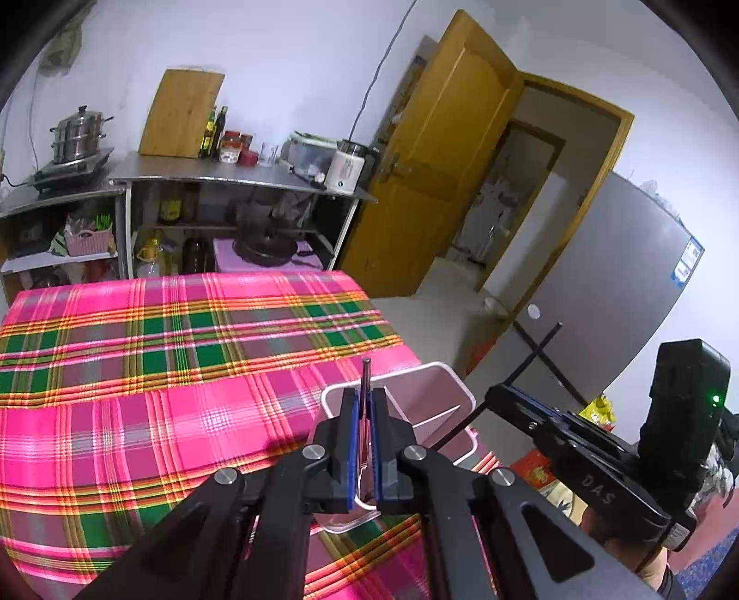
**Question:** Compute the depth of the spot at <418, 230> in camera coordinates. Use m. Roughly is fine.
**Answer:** about 1.76 m

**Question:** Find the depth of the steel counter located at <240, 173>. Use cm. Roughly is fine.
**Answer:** about 97 cm

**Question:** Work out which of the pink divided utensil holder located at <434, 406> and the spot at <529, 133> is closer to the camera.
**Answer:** the pink divided utensil holder located at <434, 406>

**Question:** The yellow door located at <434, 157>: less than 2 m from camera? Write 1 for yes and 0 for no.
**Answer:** 1

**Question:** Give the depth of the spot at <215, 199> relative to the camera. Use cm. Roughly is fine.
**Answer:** about 116 cm

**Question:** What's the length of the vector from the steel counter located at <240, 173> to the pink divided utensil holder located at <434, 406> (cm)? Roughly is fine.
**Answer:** about 114 cm

